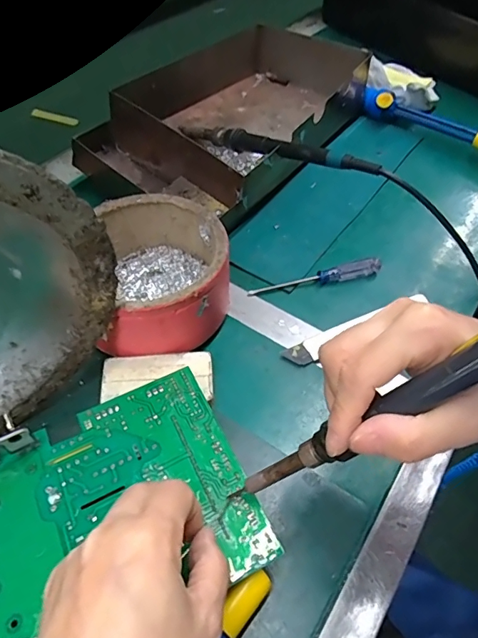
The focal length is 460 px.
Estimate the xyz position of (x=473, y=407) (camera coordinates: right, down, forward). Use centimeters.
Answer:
(9.2, 3.4, 17.9)

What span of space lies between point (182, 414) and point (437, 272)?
262mm

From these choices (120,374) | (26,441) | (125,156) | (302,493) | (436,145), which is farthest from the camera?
(436,145)

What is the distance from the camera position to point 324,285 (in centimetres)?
39.5

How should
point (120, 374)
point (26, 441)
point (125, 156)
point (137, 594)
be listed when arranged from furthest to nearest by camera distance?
point (125, 156), point (120, 374), point (26, 441), point (137, 594)

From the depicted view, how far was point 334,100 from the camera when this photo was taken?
0.500 meters

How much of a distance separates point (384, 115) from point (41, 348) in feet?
1.549

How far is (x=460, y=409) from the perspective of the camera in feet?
0.588

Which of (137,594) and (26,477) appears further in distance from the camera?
(26,477)

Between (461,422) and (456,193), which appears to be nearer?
(461,422)

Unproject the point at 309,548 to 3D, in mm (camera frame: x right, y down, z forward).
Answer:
(41, 135, 269)

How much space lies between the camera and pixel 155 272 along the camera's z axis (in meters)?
0.375

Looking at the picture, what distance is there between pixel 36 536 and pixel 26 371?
10.3cm

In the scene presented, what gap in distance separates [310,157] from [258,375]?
19.9cm

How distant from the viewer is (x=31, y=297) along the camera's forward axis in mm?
287

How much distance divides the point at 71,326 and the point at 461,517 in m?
1.037

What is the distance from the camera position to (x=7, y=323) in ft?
0.965

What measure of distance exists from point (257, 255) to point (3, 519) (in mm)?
276

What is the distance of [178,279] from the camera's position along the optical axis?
0.374 m

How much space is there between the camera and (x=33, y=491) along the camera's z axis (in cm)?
25.6

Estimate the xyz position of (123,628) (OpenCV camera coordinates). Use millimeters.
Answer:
(-39, 105, 156)

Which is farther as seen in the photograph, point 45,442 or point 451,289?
point 451,289

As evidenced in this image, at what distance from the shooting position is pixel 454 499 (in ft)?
3.356
